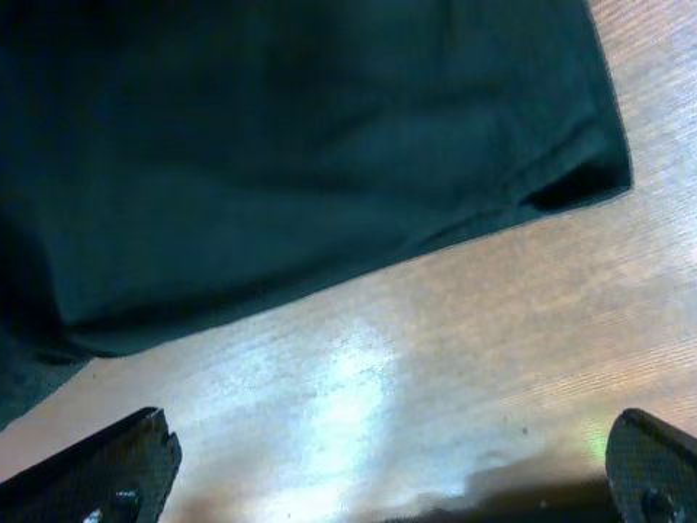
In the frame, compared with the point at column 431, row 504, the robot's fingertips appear higher.
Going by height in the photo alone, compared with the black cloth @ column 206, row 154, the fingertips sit lower.
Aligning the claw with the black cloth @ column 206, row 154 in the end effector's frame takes 0.09 m to the left and 0.02 m up.
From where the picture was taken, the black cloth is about 0.23 m away.
